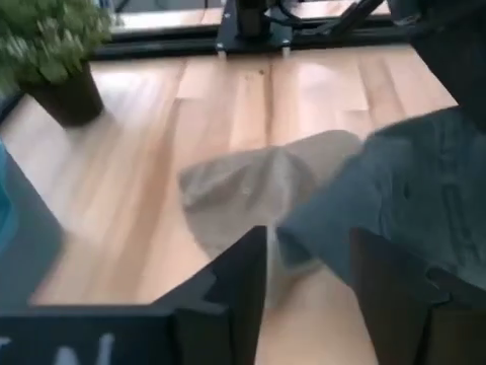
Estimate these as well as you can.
the grey cloth @ (242, 189) horizontal offset from tool tip - 0.048 meters left
lens-to-grey cloth @ (242, 189) distance - 0.325 meters
